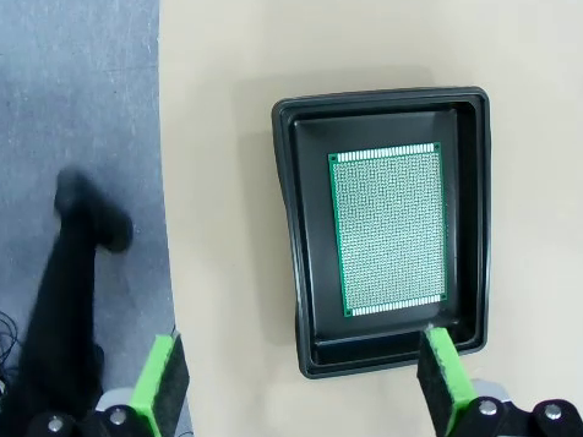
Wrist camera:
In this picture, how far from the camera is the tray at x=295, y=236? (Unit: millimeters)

I'd estimate 272 mm.

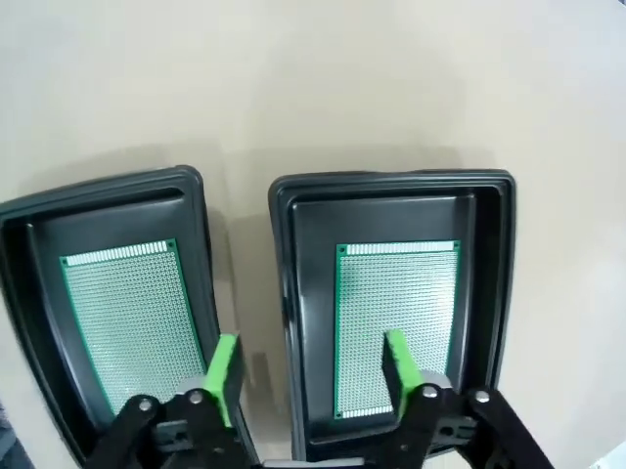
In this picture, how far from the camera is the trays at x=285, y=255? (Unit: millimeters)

I'd estimate 159 mm.

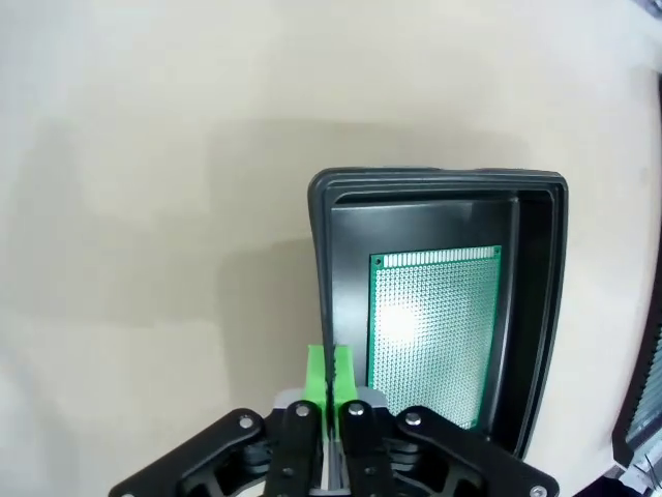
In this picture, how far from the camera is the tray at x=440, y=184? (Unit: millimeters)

I'd estimate 131 mm.

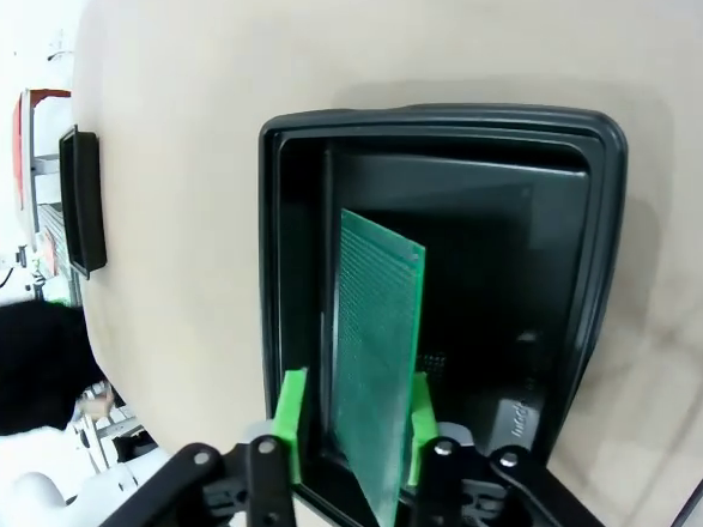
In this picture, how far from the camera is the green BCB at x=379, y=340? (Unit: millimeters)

I'd estimate 153 mm.

